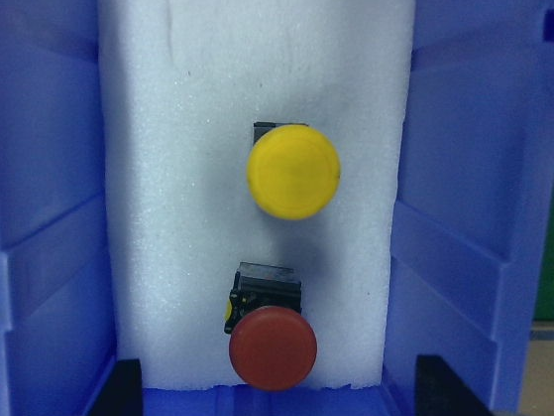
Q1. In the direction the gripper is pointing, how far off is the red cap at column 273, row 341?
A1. 1.0 in

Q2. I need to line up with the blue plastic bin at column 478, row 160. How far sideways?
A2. 3.3 in to the right

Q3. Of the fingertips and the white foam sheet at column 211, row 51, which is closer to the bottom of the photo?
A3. the fingertips

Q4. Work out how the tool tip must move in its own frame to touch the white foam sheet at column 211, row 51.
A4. 1.0 in to the left; 5.0 in up; 3.3 in forward

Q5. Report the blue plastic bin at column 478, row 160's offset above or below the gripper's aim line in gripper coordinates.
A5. 2.9 in up

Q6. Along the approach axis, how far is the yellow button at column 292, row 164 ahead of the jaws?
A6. 0.6 in

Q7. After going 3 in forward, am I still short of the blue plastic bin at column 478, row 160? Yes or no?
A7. no

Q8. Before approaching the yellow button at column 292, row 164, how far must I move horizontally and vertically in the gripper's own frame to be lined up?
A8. 0.3 in to the right; 2.8 in up

